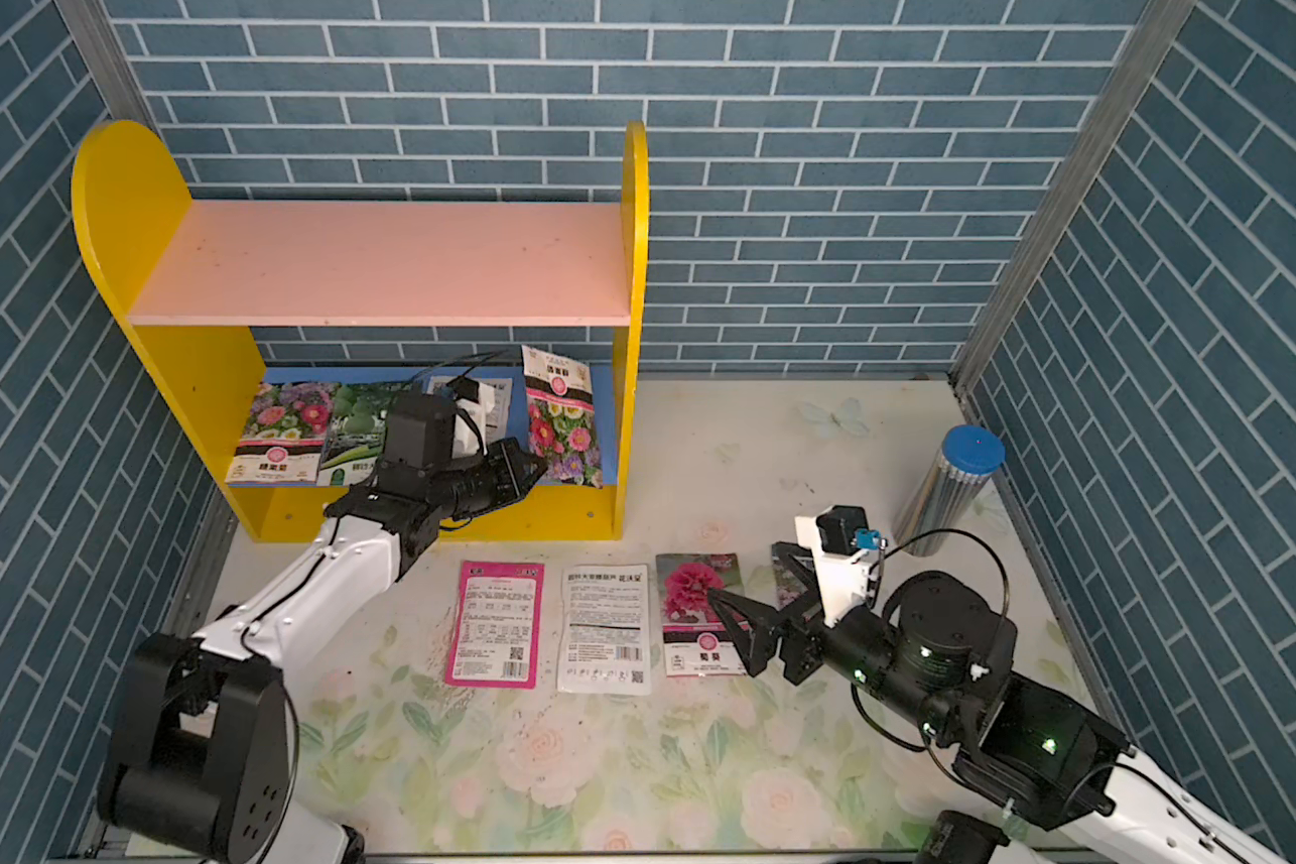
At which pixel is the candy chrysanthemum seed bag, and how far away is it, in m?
(283, 441), 0.961 m
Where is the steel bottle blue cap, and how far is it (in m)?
(935, 506), 0.947 m
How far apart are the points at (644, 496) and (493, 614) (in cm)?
26.9
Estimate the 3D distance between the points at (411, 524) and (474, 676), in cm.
34.3
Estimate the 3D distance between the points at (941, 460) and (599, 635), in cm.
47.1
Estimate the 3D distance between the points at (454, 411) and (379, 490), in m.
0.101
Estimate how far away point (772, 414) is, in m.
1.197
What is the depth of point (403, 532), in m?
0.624
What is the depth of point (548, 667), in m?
0.919
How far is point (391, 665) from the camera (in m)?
0.913
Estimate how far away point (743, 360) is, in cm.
126.0
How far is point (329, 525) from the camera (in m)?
0.609
